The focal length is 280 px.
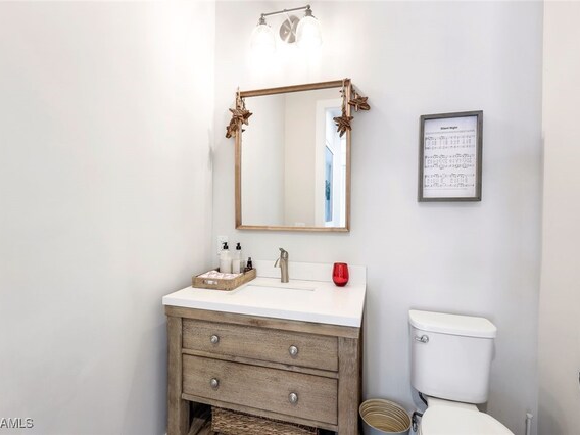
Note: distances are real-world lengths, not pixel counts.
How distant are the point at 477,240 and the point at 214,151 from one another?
160 cm

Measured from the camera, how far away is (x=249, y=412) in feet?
4.03

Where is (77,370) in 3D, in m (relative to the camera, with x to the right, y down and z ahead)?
(-0.76, 0.54, 1.01)

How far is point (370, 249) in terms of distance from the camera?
1.61m

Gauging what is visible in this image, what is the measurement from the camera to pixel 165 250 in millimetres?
1448

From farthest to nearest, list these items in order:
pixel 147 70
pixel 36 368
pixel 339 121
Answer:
pixel 339 121 > pixel 147 70 > pixel 36 368

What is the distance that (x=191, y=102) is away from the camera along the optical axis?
163cm

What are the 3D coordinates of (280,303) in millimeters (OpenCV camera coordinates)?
(-43, 382, 1261)

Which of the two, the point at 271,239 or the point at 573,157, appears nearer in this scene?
the point at 573,157

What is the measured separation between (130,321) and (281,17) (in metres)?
1.87

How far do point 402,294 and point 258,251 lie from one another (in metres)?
0.87

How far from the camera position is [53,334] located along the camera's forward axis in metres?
0.93

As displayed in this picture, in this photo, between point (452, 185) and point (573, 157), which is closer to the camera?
point (573, 157)

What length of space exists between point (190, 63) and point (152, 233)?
992mm

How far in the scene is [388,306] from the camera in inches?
62.1

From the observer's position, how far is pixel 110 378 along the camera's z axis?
115 centimetres

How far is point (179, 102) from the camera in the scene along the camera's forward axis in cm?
153

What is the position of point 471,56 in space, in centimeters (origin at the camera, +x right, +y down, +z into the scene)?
(93, -83, 146)

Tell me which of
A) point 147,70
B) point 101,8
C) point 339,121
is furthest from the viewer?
point 339,121

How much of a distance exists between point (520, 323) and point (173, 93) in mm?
2104

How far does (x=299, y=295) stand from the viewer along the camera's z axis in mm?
1443

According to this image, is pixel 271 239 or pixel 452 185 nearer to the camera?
pixel 452 185

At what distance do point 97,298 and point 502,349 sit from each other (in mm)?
1875
